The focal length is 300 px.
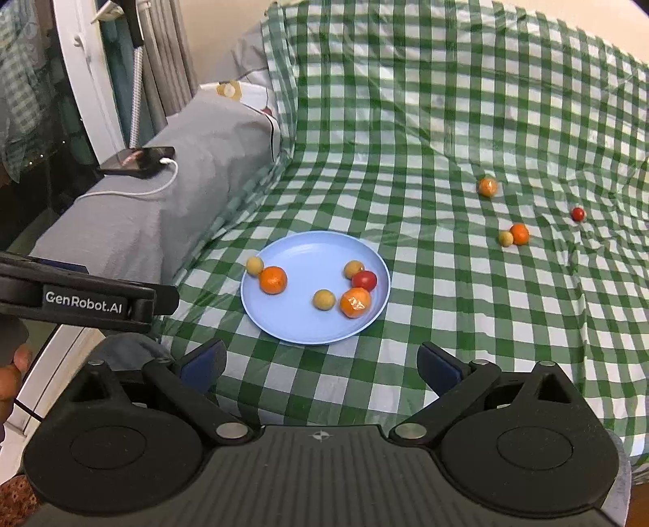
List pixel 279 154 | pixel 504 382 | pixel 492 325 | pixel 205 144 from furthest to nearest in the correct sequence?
1. pixel 279 154
2. pixel 205 144
3. pixel 492 325
4. pixel 504 382

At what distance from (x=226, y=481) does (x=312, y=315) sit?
34.6cm

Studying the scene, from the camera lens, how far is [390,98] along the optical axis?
0.60m

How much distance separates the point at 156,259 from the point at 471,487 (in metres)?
0.44

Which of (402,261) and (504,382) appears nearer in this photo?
(504,382)

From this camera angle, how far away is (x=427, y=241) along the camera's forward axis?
475 mm

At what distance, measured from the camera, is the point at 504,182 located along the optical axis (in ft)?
1.84

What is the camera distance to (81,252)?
29.5cm

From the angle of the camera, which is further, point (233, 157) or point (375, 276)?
point (233, 157)

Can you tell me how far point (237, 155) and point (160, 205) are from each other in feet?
0.67

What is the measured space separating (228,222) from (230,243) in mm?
53

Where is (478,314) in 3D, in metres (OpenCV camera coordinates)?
(0.206, 0.055, 0.367)

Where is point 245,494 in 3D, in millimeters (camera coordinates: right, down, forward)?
(-13, 37, 39)

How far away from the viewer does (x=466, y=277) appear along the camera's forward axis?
0.42 meters

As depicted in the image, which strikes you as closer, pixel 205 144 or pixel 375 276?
pixel 375 276

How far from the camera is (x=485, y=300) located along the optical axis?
0.38 m

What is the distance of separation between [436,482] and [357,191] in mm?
567

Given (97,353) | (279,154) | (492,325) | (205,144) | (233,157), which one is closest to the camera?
(97,353)

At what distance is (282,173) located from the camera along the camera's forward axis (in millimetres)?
641

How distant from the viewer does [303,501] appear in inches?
1.53

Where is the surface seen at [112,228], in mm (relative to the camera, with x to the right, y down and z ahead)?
(-281, -60, 330)

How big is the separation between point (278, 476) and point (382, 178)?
2.050ft

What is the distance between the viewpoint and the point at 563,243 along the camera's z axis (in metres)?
0.43
